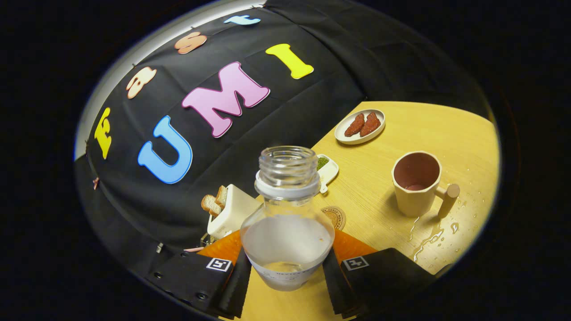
**Give me the depth of the plate @ <361, 127>. Use cm.**
48.2 centimetres

**How big is the depth gap between the small dish @ <328, 169> and the surface at <192, 259>, in cm?**
38.5 centimetres

**Estimate the distance between the camera and the toaster @ <231, 209>. Use cm.**
31.9 centimetres

**The plate @ <361, 127> and the toaster @ <231, 209>: distance, in cm?**
52.4 centimetres

**how far away is the coaster @ <334, 217> from the small dish @ <328, 169>
Use cm.**
19.1 centimetres

**In this photo, does the surface at <244, 135> lie less than 100 centimetres from the point the shot was taken from? Reply YES or NO.**
YES

**Say the depth of the coaster @ <334, 217>. Use cm.**
29.9 centimetres

**How far does the bottle @ <287, 222> lie from the point of view of this shot, in cm?**
8.5 centimetres

